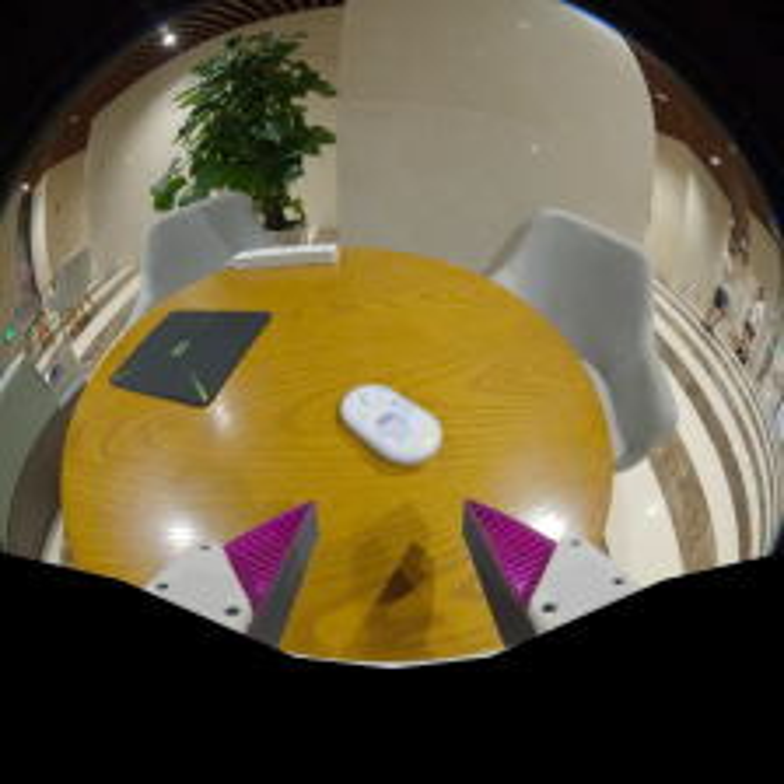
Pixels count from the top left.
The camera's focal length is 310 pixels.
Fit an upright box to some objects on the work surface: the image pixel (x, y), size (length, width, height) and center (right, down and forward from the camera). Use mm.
1. white computer mouse: [404, 432]; [96, 54, 26]; [-2, 33, 284] mm

